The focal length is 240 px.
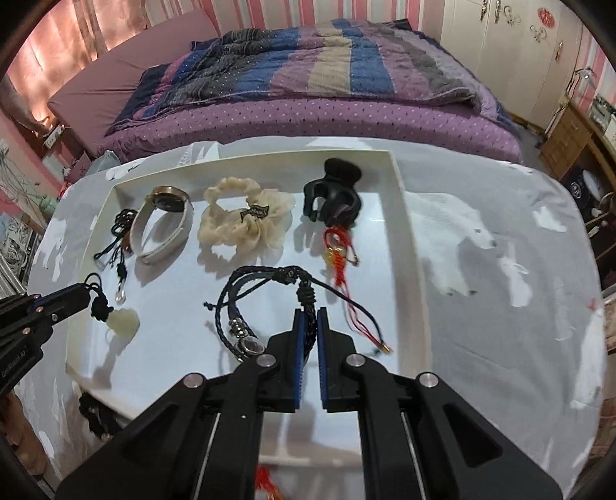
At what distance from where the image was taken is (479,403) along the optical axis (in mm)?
124

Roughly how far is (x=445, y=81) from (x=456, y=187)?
2.857 feet

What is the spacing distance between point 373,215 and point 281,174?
9.2 cm

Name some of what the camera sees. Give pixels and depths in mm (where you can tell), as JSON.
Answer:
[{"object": "black braided bracelet", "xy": [246, 308]}, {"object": "pale pendant", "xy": [122, 322], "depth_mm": 164}, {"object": "red tassel", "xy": [339, 249], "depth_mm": 185}, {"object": "cream scrunchie", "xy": [246, 222], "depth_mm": 179}]

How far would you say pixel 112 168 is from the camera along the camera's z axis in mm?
293

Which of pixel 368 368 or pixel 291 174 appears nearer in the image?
pixel 368 368

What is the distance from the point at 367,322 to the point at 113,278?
26.4 centimetres

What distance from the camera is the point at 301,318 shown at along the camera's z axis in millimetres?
108

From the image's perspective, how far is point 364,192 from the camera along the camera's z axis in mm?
213

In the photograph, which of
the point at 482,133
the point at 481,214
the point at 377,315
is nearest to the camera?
the point at 377,315

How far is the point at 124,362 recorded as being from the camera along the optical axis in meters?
0.158

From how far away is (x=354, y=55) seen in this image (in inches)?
34.20

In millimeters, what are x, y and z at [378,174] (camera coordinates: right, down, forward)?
(64, -72, 204)

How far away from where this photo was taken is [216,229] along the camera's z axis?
7.08 inches

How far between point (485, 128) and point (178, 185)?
3.319ft

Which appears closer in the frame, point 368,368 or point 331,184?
point 368,368

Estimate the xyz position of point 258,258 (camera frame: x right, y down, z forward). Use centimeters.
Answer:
(-4.1, 0.5, 19.3)

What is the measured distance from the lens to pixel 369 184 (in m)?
0.212
